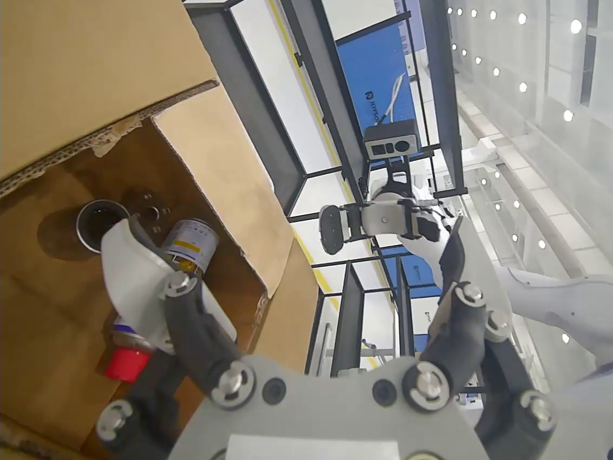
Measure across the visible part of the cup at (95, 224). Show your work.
True size ≈ 4.5 cm
Endpoints: (81, 242), (114, 201)
Apparent size = √((114 - 81)² + (242 - 201)²) = 53 px
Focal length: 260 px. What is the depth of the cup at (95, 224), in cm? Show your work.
Distance = focal length · true size / apparent size = 260 · 4.5 / 53 = 22.1 cm
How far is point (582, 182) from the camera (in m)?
4.400
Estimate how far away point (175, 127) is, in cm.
20.9
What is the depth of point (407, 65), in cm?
259.1
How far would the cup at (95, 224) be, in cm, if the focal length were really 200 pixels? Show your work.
Distance = focal length · true size / apparent size = 200 · 4.5 / 53 = 17.0 cm
